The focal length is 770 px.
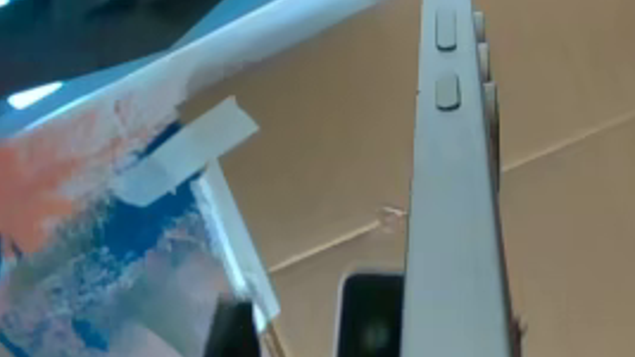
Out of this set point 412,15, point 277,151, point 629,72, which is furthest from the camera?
point 277,151

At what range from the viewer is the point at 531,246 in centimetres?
72.8

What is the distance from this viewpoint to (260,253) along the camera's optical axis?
838 mm

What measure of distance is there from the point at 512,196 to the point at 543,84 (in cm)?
11.1

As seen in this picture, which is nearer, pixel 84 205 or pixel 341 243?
pixel 341 243

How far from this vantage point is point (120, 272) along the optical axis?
35.58 inches

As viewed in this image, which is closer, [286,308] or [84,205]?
[286,308]

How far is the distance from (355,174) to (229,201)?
145mm

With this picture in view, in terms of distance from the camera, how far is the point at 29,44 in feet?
2.807

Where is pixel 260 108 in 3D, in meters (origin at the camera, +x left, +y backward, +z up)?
(0.055, -0.839, 0.071)

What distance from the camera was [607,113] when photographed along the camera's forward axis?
701mm

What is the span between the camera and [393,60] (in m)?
0.784

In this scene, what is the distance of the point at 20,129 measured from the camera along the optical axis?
952 mm

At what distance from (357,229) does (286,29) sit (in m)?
0.219

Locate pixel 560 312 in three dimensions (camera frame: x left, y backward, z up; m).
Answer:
(-0.236, -0.718, -0.130)

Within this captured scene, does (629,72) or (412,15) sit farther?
(412,15)

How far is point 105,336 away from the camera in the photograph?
2.994ft

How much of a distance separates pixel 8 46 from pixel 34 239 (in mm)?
225

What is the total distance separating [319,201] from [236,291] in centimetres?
13.8

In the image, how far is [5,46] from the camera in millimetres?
848

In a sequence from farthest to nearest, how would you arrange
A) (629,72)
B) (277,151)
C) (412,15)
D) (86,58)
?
(86,58)
(277,151)
(412,15)
(629,72)

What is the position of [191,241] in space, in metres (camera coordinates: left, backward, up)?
(0.133, -0.869, -0.070)

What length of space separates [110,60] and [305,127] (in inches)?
9.67
